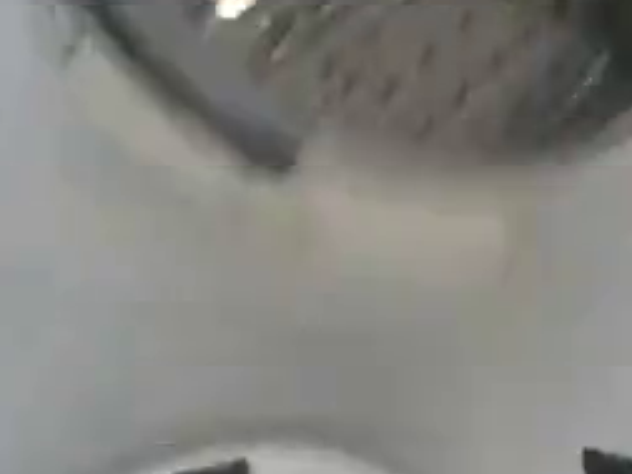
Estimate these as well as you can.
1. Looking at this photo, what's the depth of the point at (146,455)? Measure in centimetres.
Approximately 44.8 centimetres.
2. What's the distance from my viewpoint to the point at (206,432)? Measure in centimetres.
Approximately 45.9 centimetres.
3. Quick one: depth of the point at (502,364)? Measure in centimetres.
Approximately 52.8 centimetres.
